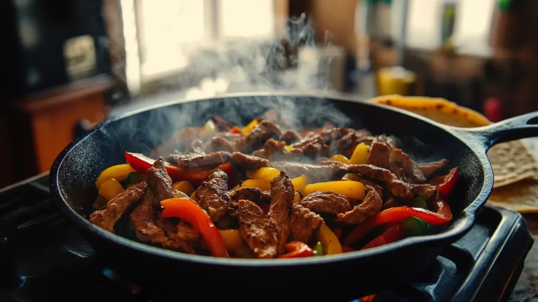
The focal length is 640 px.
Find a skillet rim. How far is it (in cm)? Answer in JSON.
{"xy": [285, 262], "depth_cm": 36.4}
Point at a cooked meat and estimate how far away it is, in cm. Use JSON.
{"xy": [281, 208], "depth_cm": 45.9}
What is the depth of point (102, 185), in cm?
51.6
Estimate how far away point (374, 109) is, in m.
0.629
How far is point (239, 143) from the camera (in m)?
0.594
